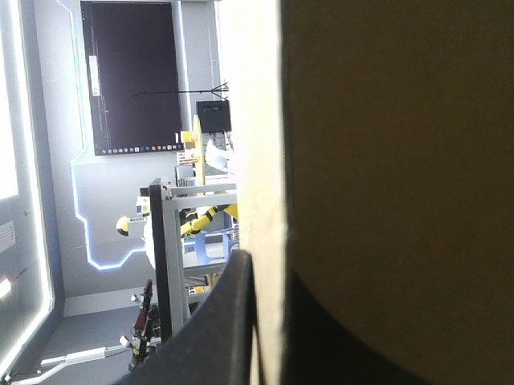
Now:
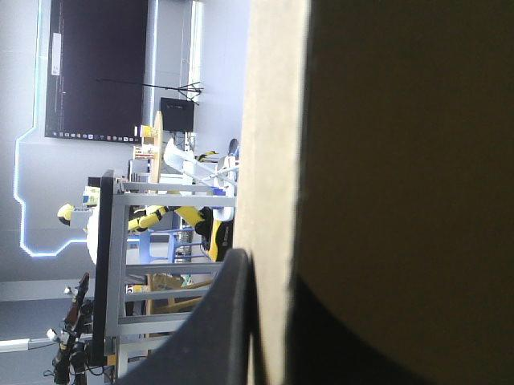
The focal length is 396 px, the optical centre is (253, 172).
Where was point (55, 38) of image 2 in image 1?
[91, 61]
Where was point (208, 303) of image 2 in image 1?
on the gripper
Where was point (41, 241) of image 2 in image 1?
[106, 254]
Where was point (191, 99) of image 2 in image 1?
[226, 99]
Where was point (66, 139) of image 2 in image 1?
[115, 155]
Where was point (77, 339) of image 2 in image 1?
[148, 343]
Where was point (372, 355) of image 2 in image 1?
on the gripper
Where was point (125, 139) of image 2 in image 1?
[169, 147]
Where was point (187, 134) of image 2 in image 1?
[226, 133]
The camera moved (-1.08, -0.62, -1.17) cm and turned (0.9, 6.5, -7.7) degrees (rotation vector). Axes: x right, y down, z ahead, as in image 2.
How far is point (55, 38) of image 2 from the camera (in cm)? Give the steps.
Same point in image 1: (91, 61)
Lens distortion: small
With the camera's turn undone = (91, 61) rotated by (-0.9, -6.5, 7.7) degrees = (54, 37)
Shift in x = 54 - 55 = -1 px, too small to triangulate
Depth ≈ 406.0 cm
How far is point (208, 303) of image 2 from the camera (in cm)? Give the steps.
Same point in image 1: it moves with the camera, so can't triangulate
Depth ≈ 8.6 cm
